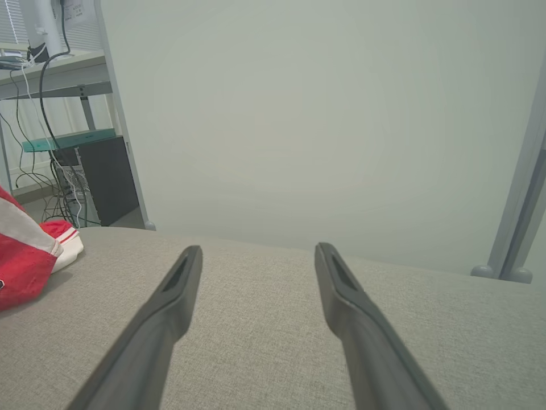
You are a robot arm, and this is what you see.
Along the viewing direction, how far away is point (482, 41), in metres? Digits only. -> 0.50
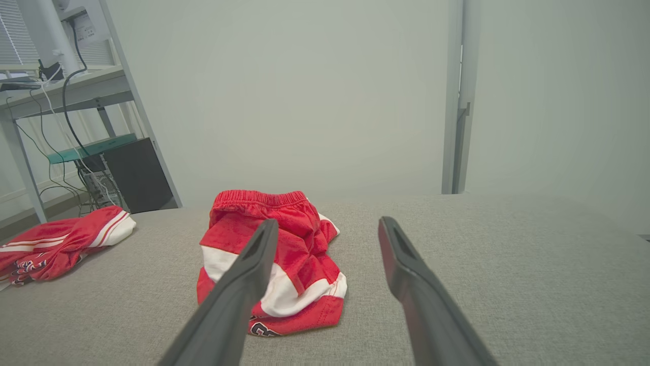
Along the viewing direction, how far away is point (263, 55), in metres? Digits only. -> 0.68
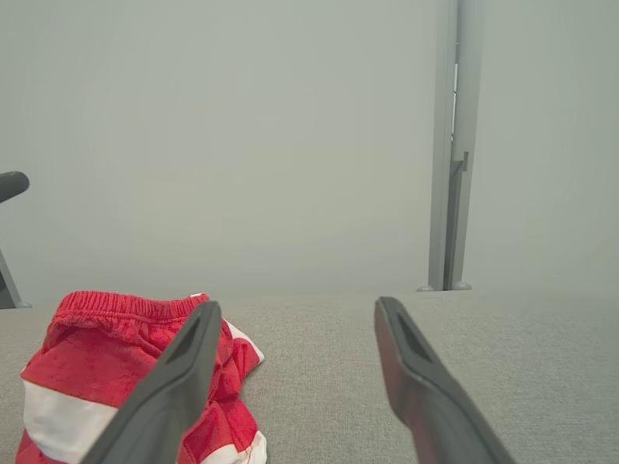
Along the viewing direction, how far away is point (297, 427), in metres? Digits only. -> 0.27
